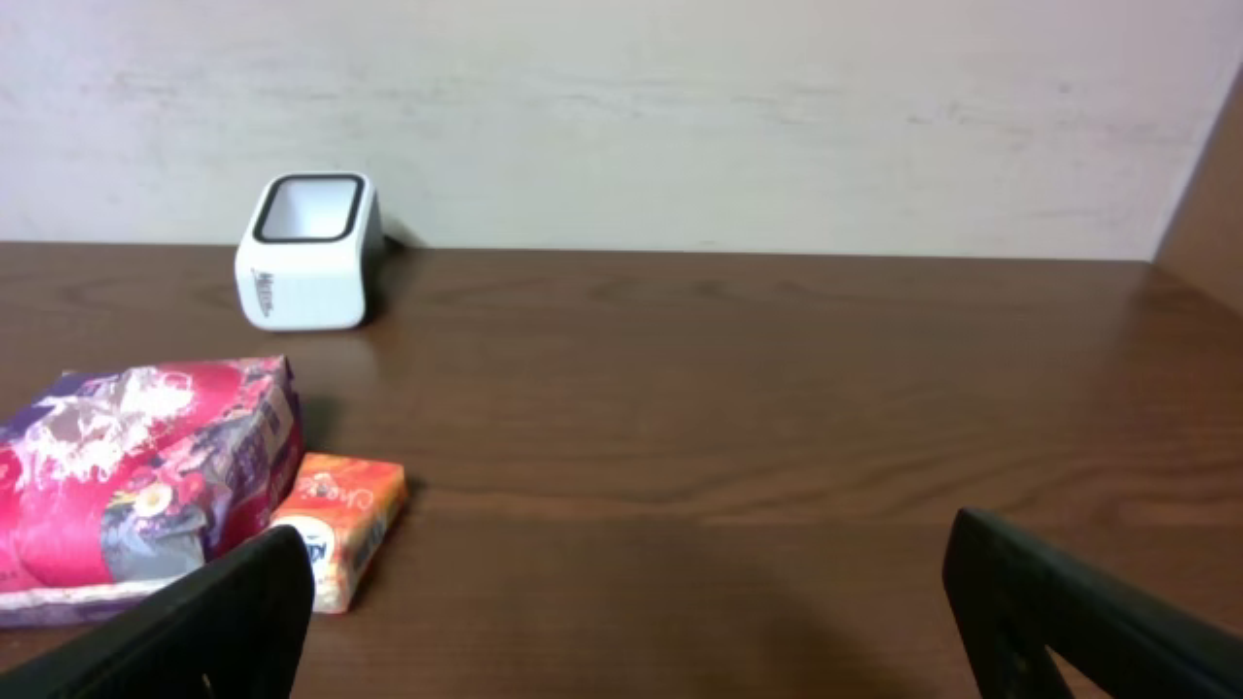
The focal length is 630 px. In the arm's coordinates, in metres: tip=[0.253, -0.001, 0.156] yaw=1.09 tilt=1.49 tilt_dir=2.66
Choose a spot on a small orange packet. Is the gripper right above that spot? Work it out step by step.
Small orange packet: at (342, 503)
Going straight down, the gripper lands: below the picture
Offset right in the picture ~ -0.120 m
Offset up in the picture ~ 0.142 m
Picture right, in the arm's axes = (cos(yaw), sin(yaw)) = (cos(1.09), sin(1.09)) = (0.462, 0.887)
Picture up, in the arm's axes = (-sin(yaw), cos(yaw)) = (-0.887, 0.462)
Move = offset right * picture right + offset up * picture up = -0.120 * (0.462, 0.887) + 0.142 * (-0.887, 0.462) = (-0.181, -0.041) m
Target = tip + move = (0.253, -0.001) + (-0.181, -0.041) = (0.072, -0.042) m
Length of the move = sqrt((-0.181)**2 + (-0.041)**2) = 0.186 m
Lined up (within 0.02 m)? 0.186 >= 0.02, so no
